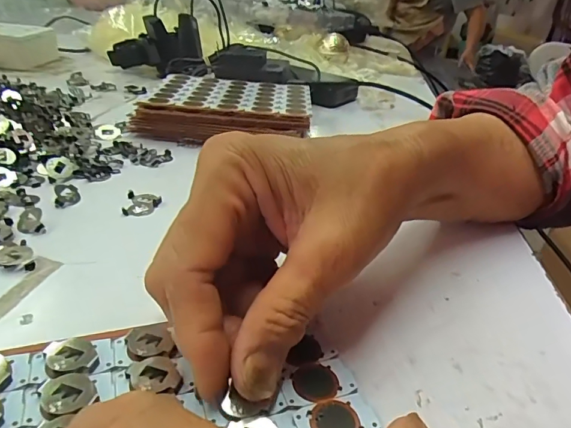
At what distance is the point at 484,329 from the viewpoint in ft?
0.705

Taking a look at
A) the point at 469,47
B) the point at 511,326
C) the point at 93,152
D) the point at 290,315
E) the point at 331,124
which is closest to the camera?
the point at 290,315

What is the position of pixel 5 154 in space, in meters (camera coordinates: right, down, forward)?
(-0.199, -0.042, 0.314)

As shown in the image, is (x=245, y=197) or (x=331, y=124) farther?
(x=331, y=124)

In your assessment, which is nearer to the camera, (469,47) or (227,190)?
(227,190)

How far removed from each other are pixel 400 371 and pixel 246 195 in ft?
0.330

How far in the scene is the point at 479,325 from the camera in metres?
0.217

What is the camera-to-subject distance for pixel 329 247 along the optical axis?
0.521 feet

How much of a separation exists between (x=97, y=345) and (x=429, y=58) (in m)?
2.345

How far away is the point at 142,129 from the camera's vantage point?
388 mm

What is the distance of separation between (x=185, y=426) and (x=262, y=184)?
0.291 ft

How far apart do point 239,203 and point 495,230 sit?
0.208 meters

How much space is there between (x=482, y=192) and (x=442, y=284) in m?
0.063

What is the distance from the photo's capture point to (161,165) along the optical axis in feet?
1.159

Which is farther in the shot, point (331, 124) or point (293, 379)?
point (331, 124)

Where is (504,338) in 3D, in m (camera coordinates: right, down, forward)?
(0.105, 0.059, 0.210)

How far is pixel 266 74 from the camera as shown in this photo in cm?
47.5

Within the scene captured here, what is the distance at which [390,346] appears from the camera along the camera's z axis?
200mm

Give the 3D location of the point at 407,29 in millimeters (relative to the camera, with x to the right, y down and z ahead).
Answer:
(665, -1000, 2397)

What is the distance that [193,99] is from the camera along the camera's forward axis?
39.9 centimetres

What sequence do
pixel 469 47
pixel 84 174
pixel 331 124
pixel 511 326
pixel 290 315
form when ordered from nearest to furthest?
pixel 290 315, pixel 511 326, pixel 84 174, pixel 331 124, pixel 469 47

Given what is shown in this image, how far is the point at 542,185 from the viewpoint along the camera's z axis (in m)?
0.278

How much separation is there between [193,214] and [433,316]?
133 mm
